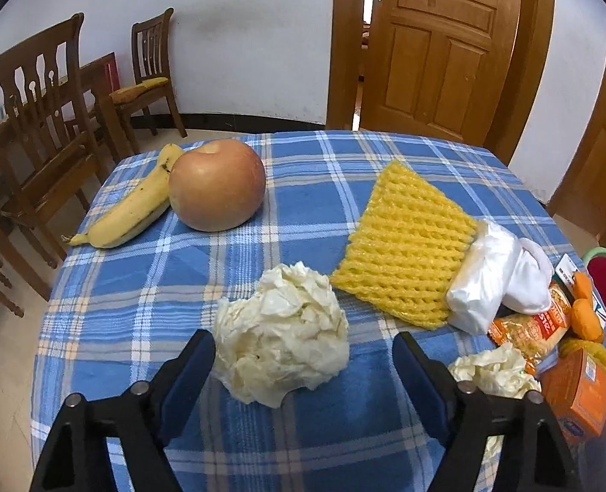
Work out how far pixel <210, 169> is from the camera's viewpoint. Report lengths in mm. Roughly is fine. Leave out the unit.
155
Depth estimate for pixel <348, 436>, please. Report lengths in mm. Roughly is fine. Leave out the unit.
104
Depth of pixel <225, 317> from the viewer in mm? Roughly is fine. Leave out the unit.
113
Based on this photo, what's the distance between pixel <113, 137> and pixel <340, 173> in mm? Roughly is fine. Leave out the unit.
1168
